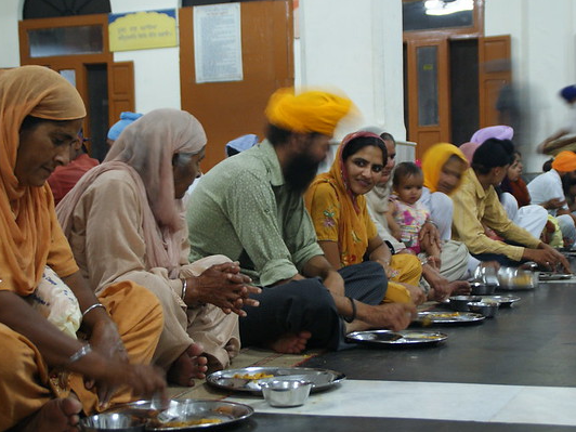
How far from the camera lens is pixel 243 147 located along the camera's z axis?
247 inches

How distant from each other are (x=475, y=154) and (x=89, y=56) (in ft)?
21.3

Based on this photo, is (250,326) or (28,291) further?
(250,326)

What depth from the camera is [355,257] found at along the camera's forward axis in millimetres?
4074

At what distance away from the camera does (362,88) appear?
628 cm

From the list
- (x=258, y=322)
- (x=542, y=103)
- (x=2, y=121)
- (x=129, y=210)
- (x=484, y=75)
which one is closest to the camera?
(x=2, y=121)

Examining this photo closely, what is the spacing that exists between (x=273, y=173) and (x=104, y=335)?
1144 mm

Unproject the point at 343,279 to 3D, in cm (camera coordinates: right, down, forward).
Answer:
(22, 26, 381)

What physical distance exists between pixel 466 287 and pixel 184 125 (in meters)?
2.24

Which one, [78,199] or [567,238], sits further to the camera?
[567,238]

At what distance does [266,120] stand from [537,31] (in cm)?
698

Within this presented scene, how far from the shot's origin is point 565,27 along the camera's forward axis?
9842mm

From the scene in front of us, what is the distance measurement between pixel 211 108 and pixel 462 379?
7.78 meters

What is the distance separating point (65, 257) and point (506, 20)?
27.1 ft

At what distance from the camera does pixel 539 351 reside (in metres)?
3.26

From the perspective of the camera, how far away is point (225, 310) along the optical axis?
2925mm

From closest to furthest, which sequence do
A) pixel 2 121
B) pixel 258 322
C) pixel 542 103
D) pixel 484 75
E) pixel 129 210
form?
pixel 2 121, pixel 129 210, pixel 258 322, pixel 542 103, pixel 484 75

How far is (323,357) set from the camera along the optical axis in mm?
3276

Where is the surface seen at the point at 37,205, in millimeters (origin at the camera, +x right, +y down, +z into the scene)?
(-629, -27, 2422)

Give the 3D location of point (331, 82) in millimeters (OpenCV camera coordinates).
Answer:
(290, -880, 6317)

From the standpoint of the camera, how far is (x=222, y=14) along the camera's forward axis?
1020 cm

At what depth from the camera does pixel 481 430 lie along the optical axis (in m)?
2.16

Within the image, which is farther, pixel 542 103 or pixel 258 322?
pixel 542 103
